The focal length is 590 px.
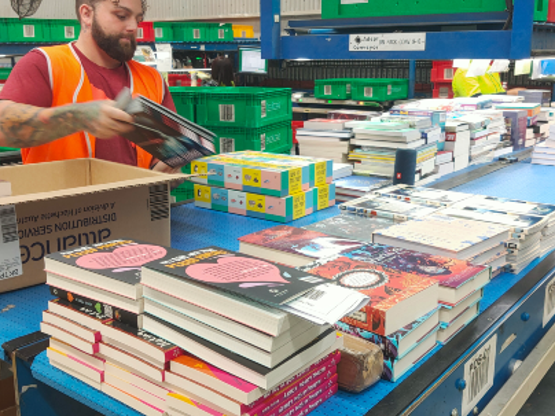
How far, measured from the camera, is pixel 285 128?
3447mm

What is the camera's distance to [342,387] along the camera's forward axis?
3.71 feet

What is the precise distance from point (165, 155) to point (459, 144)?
194 centimetres

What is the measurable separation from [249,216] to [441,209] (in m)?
0.75

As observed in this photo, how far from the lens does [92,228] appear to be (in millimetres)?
1625

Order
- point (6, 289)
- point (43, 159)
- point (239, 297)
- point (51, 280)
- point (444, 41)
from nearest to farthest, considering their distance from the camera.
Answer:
point (239, 297) < point (51, 280) < point (6, 289) < point (444, 41) < point (43, 159)

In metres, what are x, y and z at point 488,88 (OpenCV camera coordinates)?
(2.13, -1.21, 5.86)

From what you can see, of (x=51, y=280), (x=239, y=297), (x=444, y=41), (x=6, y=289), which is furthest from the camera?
(x=444, y=41)

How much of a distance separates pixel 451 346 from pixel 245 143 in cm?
198

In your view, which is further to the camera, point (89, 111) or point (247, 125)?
point (247, 125)

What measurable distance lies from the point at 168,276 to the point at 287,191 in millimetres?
1211

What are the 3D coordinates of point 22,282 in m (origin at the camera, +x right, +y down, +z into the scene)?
(-0.69, 0.20, 1.59)

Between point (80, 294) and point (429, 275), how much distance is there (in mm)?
744

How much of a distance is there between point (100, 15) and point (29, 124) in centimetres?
57

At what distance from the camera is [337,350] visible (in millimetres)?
1109

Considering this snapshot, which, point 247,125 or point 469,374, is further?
point 247,125

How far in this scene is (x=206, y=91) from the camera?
121 inches

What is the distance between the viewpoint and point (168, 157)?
192 cm

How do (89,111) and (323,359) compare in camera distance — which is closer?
(323,359)

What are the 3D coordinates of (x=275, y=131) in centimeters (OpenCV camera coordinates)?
(-1, -44, 330)

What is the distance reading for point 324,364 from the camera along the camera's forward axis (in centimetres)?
108

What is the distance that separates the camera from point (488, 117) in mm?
3703

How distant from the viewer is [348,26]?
2183 mm
